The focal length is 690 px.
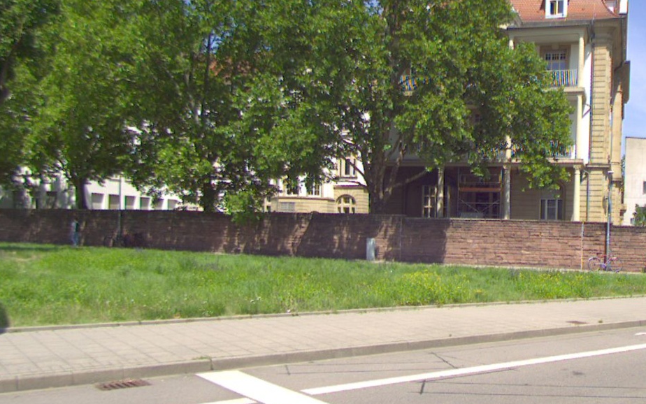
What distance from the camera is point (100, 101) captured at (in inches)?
1593

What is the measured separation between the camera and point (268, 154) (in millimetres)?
32921

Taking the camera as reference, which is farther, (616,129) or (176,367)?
(616,129)

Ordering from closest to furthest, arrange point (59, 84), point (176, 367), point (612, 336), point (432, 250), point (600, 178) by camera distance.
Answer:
point (176, 367) → point (612, 336) → point (432, 250) → point (59, 84) → point (600, 178)

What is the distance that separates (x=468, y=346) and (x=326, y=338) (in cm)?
211

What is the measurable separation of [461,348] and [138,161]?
3784 cm

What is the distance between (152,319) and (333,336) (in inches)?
115

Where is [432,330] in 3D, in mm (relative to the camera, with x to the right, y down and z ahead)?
(1746, 1986, 10909)

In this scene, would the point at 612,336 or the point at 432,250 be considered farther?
the point at 432,250

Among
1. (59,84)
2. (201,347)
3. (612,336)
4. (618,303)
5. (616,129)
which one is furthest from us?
(616,129)

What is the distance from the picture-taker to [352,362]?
29.1 feet

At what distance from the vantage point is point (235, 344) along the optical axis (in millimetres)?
9485

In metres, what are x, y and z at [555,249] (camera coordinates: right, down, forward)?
(11.27, 2.20, 32.47)

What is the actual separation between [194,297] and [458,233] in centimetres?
2301

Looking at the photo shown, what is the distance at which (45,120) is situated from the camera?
4004cm

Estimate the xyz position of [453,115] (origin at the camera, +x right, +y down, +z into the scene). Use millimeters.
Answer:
(5824, -3696, 30690)

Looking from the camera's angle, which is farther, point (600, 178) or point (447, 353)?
point (600, 178)

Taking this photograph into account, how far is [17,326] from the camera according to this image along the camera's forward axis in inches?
403

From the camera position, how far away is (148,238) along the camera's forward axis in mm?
43878

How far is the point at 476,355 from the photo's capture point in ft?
30.7

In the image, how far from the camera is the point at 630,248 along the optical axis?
103ft

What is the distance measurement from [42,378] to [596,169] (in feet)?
137

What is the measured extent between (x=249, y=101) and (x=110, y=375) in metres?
26.5
